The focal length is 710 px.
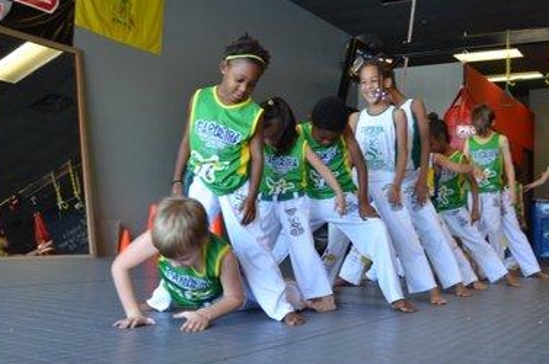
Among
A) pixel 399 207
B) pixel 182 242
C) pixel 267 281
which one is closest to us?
pixel 182 242

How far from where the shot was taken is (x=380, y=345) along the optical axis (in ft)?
8.00

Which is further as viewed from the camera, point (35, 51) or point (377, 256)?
point (35, 51)

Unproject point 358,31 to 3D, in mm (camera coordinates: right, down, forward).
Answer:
(1471, -2622, 12301)

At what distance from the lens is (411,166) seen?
13.5ft

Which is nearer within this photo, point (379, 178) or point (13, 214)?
point (379, 178)

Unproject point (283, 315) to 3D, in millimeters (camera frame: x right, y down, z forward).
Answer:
(38, 552, 2953)

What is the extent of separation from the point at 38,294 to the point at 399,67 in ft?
26.7

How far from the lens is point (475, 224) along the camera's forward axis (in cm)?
537

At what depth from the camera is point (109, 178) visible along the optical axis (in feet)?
25.0

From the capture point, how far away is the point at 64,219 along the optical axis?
691 cm

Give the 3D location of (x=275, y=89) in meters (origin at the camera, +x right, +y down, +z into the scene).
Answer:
(0.03, -1.33, 10.26)

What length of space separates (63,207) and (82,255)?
0.50 m

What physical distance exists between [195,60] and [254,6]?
152 centimetres

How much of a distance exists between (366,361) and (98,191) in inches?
224

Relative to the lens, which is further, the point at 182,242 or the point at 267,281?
the point at 267,281

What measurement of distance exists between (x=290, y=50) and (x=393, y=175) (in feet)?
23.0

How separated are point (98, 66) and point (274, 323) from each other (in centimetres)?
526

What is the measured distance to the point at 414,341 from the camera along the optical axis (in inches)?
100

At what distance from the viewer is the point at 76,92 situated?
285 inches

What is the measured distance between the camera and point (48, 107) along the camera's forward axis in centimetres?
702

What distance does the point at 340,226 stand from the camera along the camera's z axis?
370 centimetres

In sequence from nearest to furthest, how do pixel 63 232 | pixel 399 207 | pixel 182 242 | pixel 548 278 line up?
pixel 182 242 < pixel 399 207 < pixel 548 278 < pixel 63 232
